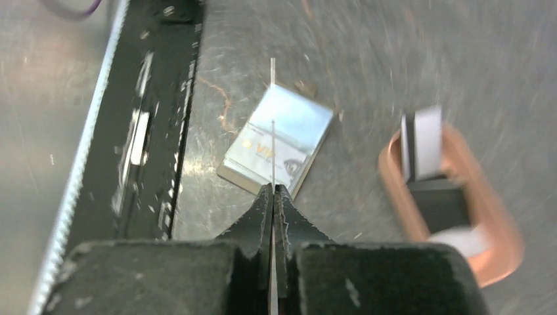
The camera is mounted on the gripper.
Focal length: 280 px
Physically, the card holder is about 0.144 m in length.
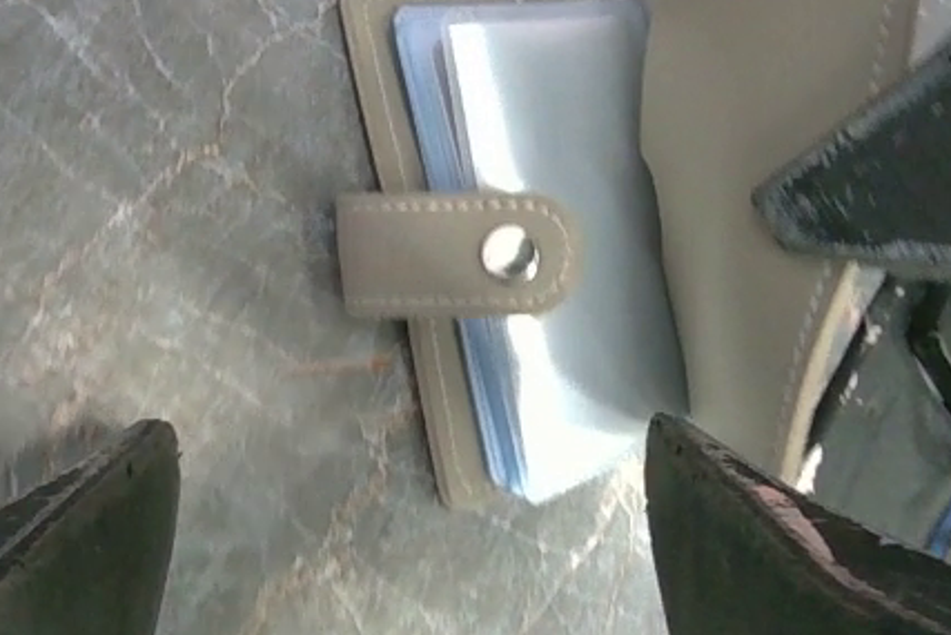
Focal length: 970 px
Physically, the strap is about 0.042 m in length.
